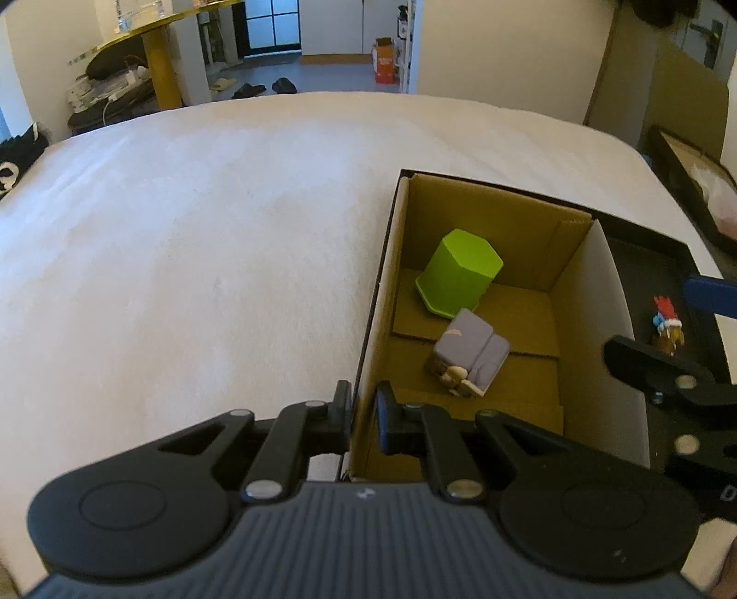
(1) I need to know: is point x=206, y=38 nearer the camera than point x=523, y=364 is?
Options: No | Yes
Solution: No
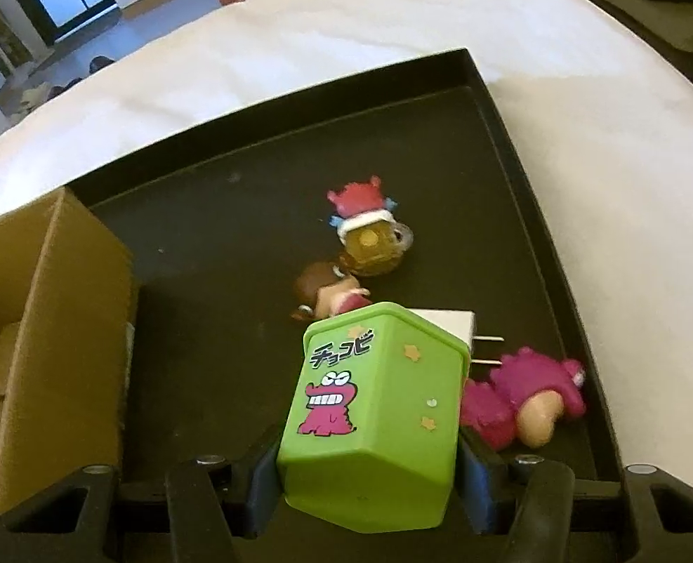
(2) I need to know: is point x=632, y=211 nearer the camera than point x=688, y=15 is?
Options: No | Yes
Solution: Yes
